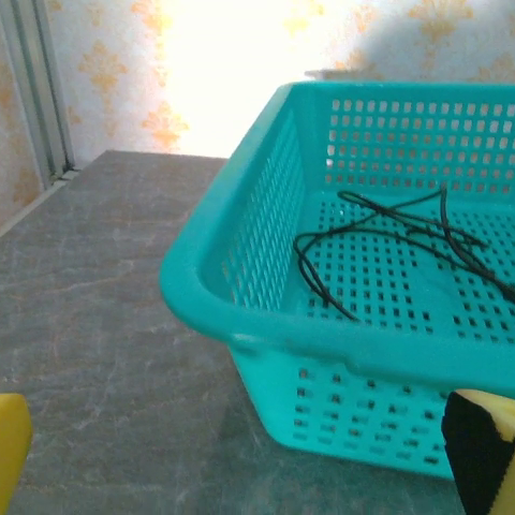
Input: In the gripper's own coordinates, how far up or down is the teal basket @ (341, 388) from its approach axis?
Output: 2.8 cm down
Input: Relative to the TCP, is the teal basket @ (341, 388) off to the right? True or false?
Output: true
